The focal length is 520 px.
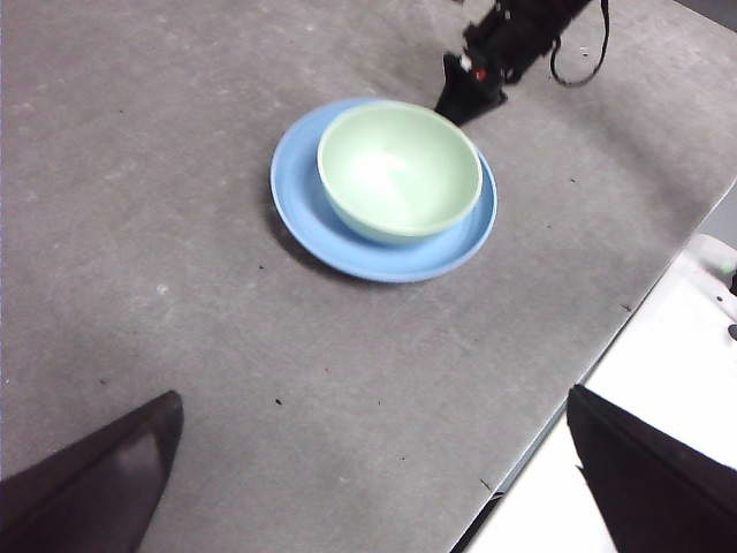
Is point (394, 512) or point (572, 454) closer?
point (394, 512)

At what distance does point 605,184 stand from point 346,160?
0.293m

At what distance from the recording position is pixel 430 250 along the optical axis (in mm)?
476

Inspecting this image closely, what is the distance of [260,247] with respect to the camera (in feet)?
1.511

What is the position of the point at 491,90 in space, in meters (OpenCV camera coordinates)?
(0.116, -0.190, 0.534)

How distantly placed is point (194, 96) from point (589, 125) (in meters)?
0.458

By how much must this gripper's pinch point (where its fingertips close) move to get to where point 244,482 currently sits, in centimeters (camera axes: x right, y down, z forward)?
(-8.9, 10.7, 22.6)

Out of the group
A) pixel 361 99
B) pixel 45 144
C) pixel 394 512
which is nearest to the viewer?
pixel 394 512

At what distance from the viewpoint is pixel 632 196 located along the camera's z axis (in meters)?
0.570

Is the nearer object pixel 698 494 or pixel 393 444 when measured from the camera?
pixel 698 494

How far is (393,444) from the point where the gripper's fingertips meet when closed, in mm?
270

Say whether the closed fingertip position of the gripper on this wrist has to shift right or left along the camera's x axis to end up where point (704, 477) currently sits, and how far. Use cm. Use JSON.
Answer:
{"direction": "right", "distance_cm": 4.9}

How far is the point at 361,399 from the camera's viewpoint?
15.45 inches

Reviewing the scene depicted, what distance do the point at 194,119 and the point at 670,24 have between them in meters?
0.735

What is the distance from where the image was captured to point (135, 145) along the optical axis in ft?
1.676

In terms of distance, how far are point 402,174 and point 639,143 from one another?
0.318 metres

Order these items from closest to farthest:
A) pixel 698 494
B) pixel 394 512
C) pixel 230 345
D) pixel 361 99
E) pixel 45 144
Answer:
pixel 698 494 < pixel 394 512 < pixel 230 345 < pixel 45 144 < pixel 361 99

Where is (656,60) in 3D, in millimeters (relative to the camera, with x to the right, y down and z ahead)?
(396, -307, 743)

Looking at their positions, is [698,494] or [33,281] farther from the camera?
[33,281]

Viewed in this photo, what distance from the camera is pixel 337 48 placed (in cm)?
65.3

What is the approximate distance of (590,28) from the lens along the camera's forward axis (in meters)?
0.771

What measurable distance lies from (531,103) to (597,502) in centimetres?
61.6

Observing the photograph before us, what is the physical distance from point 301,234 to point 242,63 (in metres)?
0.277

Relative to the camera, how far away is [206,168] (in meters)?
0.507

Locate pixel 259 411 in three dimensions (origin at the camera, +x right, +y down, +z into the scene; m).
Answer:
(-0.084, 0.097, 0.376)

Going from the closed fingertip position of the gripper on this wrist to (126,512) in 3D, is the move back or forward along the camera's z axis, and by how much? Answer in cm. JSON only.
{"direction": "back", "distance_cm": 2.4}

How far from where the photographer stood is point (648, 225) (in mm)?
548
